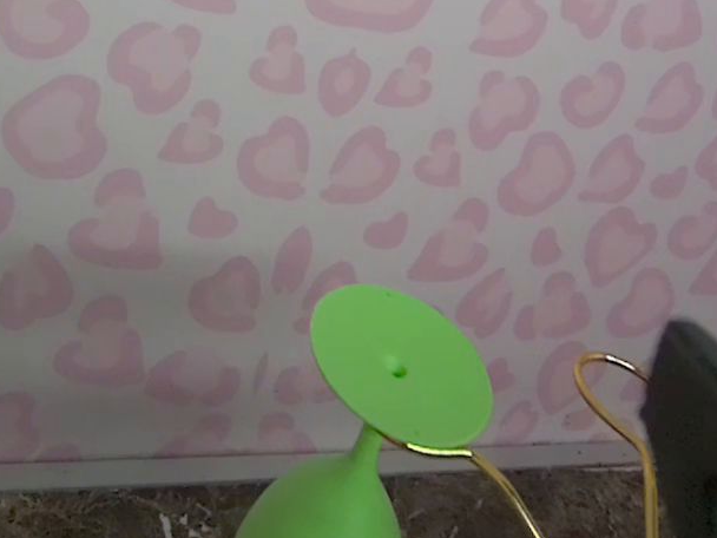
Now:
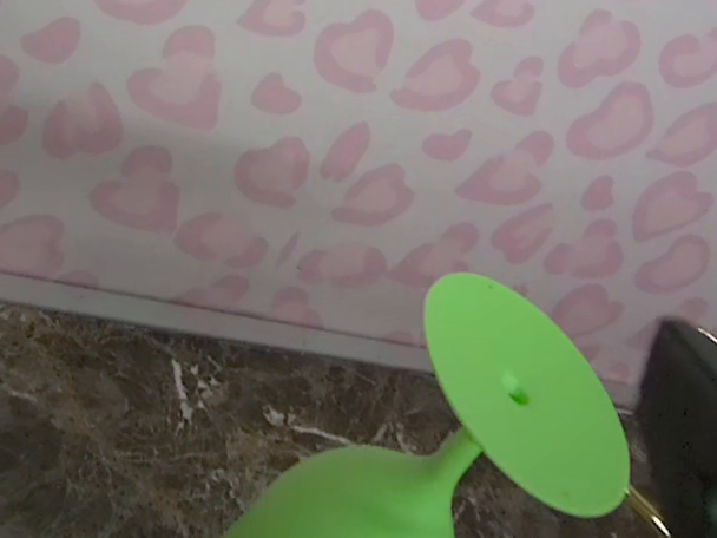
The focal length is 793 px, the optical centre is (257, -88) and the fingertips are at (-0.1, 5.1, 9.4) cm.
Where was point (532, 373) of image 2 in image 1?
[411, 351]
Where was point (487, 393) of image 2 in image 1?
[369, 373]
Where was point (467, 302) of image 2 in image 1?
[353, 307]
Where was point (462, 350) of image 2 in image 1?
[345, 345]
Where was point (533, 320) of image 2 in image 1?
[418, 310]
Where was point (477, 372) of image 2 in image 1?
[359, 359]
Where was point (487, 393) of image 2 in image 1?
[369, 373]
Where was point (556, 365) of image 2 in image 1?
[434, 340]
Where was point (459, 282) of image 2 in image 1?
[350, 296]
